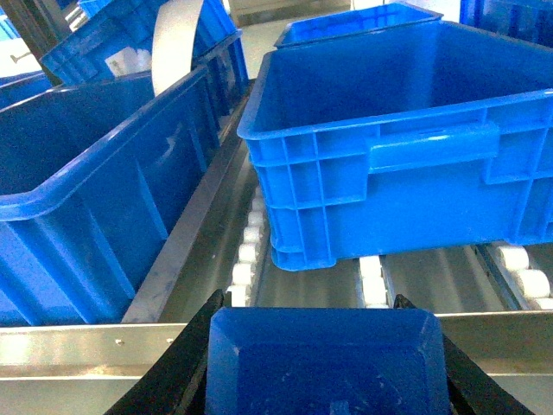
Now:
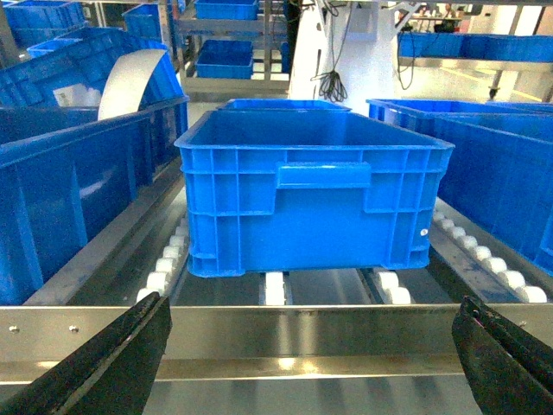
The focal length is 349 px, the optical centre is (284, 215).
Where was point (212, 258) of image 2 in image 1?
[298, 251]
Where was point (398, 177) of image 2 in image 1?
[538, 134]
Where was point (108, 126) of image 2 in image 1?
[164, 103]
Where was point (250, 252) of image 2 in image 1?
[340, 241]
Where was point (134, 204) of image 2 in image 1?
[205, 178]
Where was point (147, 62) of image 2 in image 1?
[191, 7]
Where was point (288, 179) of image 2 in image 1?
[383, 161]
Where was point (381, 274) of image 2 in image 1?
[504, 250]
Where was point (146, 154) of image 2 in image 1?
[208, 116]
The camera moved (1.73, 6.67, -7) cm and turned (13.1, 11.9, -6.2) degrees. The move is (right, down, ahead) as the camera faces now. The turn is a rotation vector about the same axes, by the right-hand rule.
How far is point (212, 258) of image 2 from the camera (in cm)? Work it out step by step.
Same point in image 1: (298, 251)
Lens distortion: small
Without the rotation = (298, 251) rotated by (-13.1, -11.9, 6.2) degrees = (215, 334)
Shift in y = 334 - 258 = 76 px
Pixels from centre = 334 - 215 = 119 px
Depth = (focal length * move down - pixels from centre * move ahead) / shift = (349 * 6.67 - 119 * (-7)) / 76 = (2327.83 - (-833)) / 76 = 3160.83 / 76 = 41.6 cm
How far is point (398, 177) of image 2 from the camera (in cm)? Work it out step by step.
Same point in image 1: (538, 134)
Lens distortion: small
Without the rotation = (538, 134) rotated by (-13.1, -11.9, 6.2) degrees = (439, 240)
Shift in y = 240 - 177 = 63 px
Pixels from centre = 240 - 215 = 25 px
Depth = (focal length * move down - pixels from centre * move ahead) / shift = (349 * 6.67 - 25 * (-7)) / 63 = (2327.83 - (-175)) / 63 = 2502.83 / 63 = 39.7 cm
